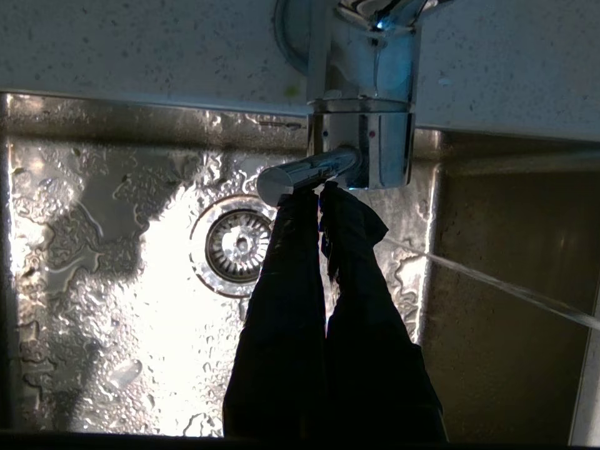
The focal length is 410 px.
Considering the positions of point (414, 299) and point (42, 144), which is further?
point (414, 299)

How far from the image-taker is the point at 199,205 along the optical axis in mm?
419

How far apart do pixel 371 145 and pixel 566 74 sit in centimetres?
20.0

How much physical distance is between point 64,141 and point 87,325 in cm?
18.8

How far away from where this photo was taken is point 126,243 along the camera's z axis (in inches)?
15.87

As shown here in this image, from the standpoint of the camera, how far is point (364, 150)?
0.155 metres

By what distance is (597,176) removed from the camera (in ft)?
1.050

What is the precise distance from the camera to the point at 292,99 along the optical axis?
213mm

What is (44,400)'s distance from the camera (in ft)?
1.334

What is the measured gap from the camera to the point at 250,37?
0.656 feet

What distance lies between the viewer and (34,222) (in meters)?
0.372

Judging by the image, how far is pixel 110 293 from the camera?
40.8 cm

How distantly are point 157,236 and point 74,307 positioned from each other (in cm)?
11.1

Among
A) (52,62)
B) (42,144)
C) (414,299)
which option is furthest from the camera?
(414,299)

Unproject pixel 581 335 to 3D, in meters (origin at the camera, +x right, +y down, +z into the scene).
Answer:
(0.226, 0.090, 0.337)

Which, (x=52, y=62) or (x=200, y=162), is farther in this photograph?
(x=200, y=162)

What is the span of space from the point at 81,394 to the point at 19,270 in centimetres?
15.0

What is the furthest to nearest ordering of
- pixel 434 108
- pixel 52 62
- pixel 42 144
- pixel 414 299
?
1. pixel 414 299
2. pixel 42 144
3. pixel 434 108
4. pixel 52 62

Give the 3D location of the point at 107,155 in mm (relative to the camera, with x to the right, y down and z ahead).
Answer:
(-187, -68, 383)

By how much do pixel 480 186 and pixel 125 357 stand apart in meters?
0.415

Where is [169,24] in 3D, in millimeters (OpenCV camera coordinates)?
(-62, -95, 188)

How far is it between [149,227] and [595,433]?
17.06 inches

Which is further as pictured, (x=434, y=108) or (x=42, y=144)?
(x=42, y=144)
